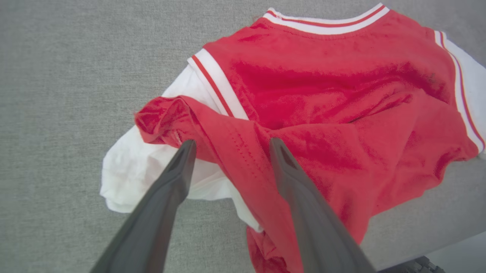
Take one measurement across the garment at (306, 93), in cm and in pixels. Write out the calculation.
Actual size: about 21.6 cm
Opposite edges: (254, 23), (390, 207)
Apparent size = sqrt((390 - 254)^2 + (207 - 23)^2) = 229 px
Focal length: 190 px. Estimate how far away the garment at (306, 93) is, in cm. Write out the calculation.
Distance = focal length * actual size / apparent size = 190 * 21.6 / 229 = 17.9 cm
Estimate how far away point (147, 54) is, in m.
0.16
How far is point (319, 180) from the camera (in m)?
0.13
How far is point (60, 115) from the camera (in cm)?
14.3
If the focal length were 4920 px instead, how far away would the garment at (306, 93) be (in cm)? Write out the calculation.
Distance = focal length * actual size / apparent size = 4920 * 21.6 / 229 = 464.1 cm
